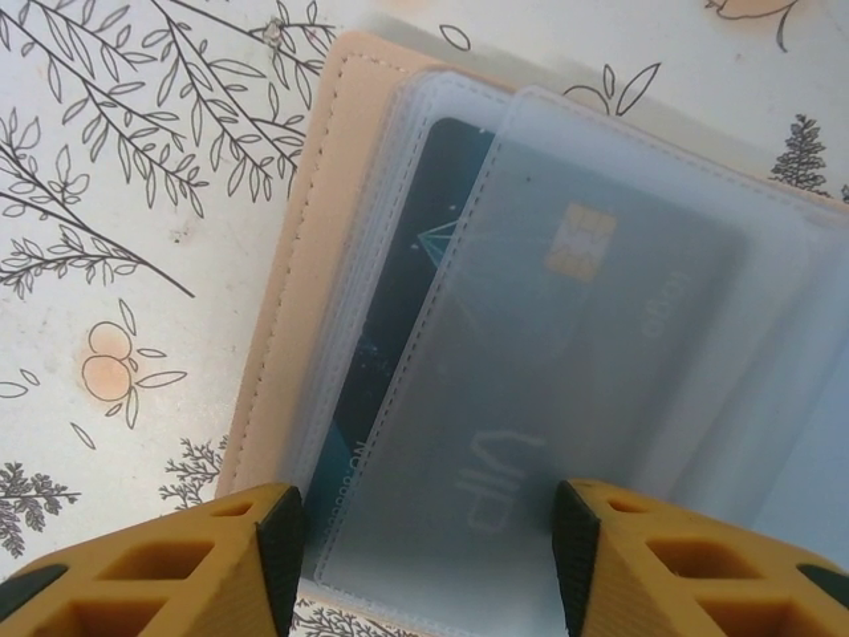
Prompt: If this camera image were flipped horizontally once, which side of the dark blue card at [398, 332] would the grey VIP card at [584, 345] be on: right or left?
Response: left

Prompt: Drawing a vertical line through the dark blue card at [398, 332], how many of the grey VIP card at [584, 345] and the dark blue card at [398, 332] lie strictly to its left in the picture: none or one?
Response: none

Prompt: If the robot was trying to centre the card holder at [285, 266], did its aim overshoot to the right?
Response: yes

